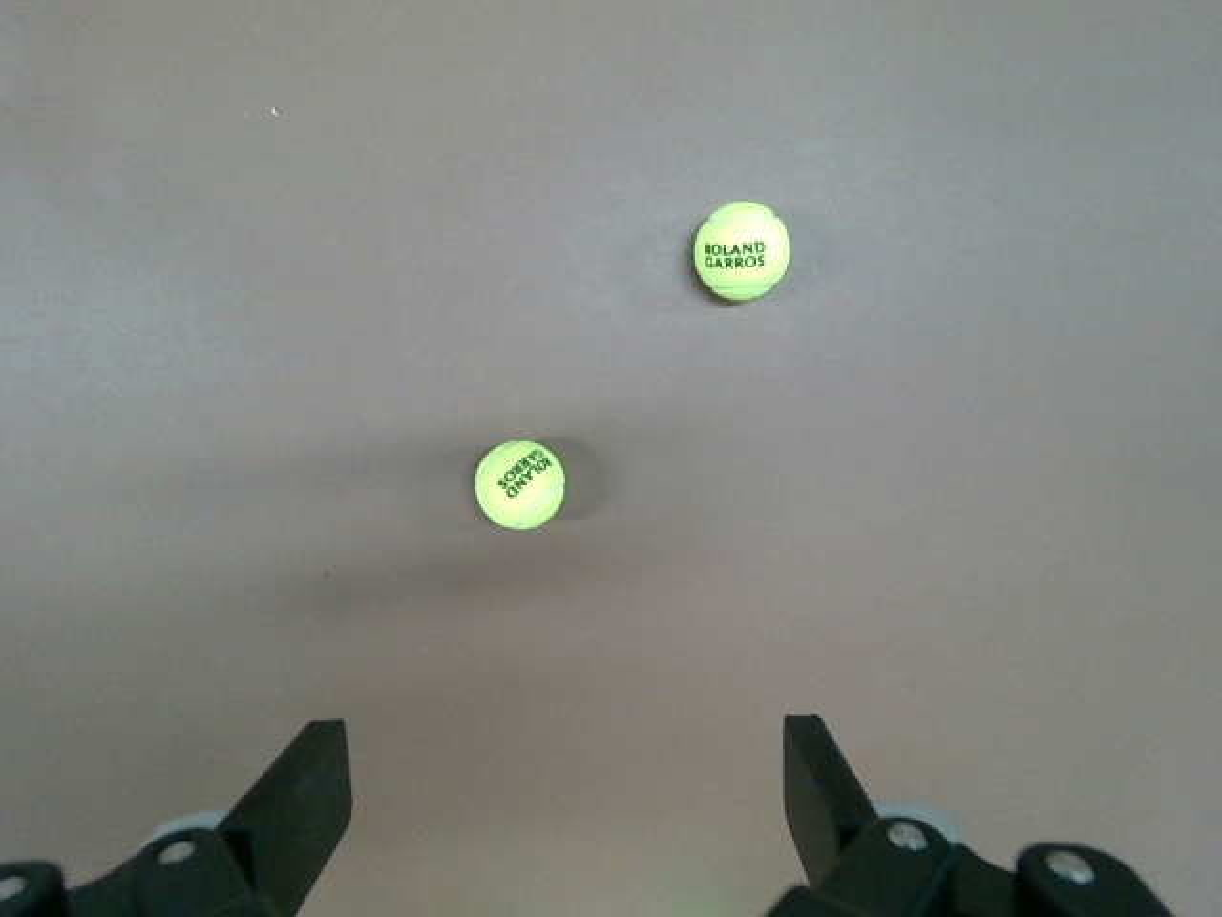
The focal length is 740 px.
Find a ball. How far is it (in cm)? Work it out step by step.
Pixel: (739, 253)
Edges: (705, 281), (778, 219)
Size in pixels = sqrt((778 - 705)^2 + (281 - 219)^2) = 96 px
Real size ≈ 6.5 cm
Distance = focal length * real size / size in pixels = 740 * 6.5 / 96 = 50.1 cm
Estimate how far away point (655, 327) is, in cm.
57.9
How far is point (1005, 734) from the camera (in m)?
0.641
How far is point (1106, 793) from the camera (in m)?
0.650
